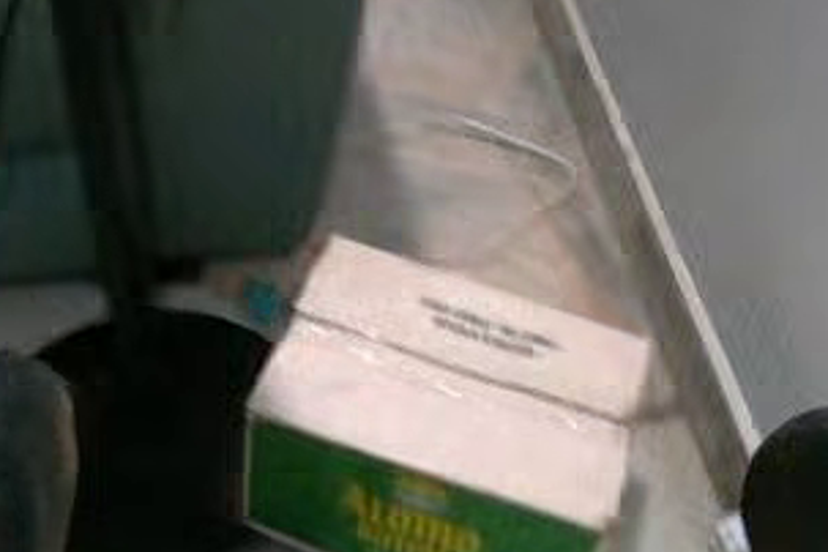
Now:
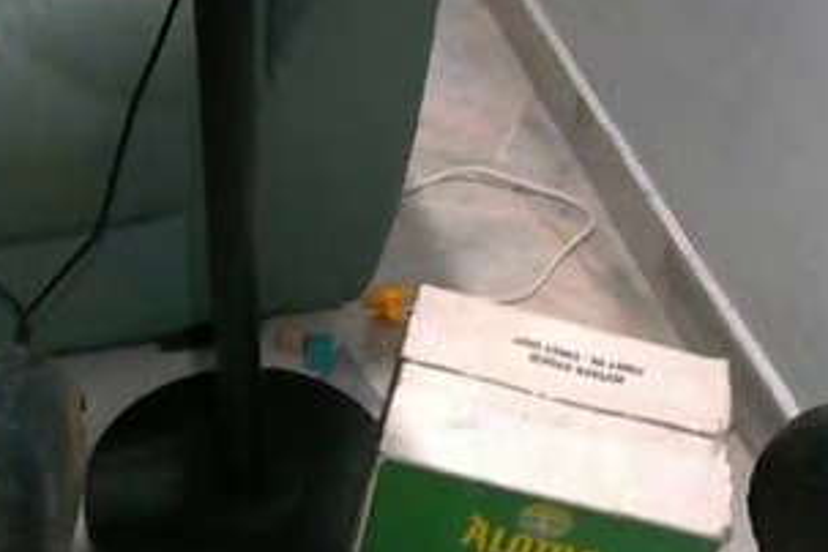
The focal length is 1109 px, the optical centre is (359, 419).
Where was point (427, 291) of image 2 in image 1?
[338, 242]
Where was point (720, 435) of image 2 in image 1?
[625, 421]
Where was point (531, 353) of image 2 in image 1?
[436, 317]
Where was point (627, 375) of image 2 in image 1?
[536, 348]
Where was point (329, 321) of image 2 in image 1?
[274, 268]
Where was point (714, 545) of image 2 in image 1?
[596, 536]
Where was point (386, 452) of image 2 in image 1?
[257, 409]
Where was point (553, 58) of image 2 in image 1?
[556, 5]
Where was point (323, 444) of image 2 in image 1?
[236, 395]
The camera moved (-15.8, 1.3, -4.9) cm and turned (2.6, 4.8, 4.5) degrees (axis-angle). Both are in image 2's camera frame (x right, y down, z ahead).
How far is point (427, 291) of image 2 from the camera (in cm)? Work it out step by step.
Match in image 1: (338, 242)
Lens distortion: small
With the camera's turn undone = (338, 242) rotated by (-2.6, -4.8, -4.5) degrees = (233, 298)
Parallax in x = 233 − 427 = -194 px
Pixels from centre = 233 − 359 = -126 px
Depth = (focal length × move right − pixels from centre × move ahead) ÷ parallax = (1109 × (-15.8) − (-126) × (-4.9)) ÷ (-194) = (-17522.2 − 617.4) ÷ (-194) = -18139.6 ÷ (-194) = 93.5 cm
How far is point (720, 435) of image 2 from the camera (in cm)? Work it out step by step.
Match in image 1: (625, 421)
Lens distortion: small
With the camera's turn undone = (625, 421) rotated by (-2.6, -4.8, -4.5) degrees = (530, 454)
Parallax in x = 530 − 720 = -190 px
Pixels from centre = 530 − 359 = 171 px
Depth = (focal length × move right − pixels from centre × move ahead) ÷ parallax = (1109 × (-15.8) − 171 × (-4.9)) ÷ (-190) = (-17522.2 − (-837.9)) ÷ (-190) = -16684.3 ÷ (-190) = 87.8 cm
